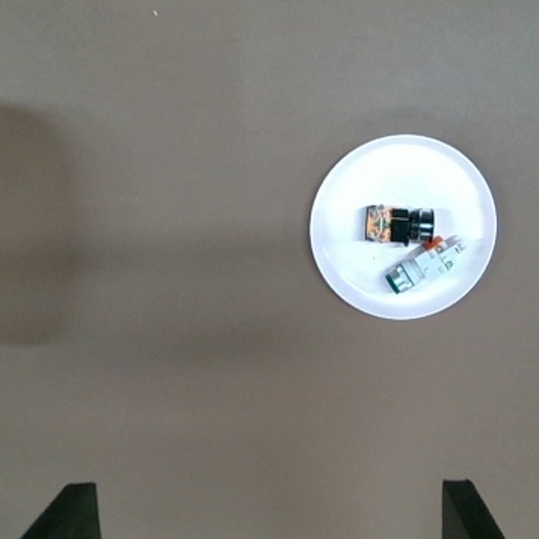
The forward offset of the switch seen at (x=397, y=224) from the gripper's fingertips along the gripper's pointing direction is 41.9 cm.
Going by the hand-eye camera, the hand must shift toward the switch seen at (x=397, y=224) up.
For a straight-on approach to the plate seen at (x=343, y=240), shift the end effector 5.1 cm right and 4.9 cm up.
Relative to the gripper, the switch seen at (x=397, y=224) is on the right.
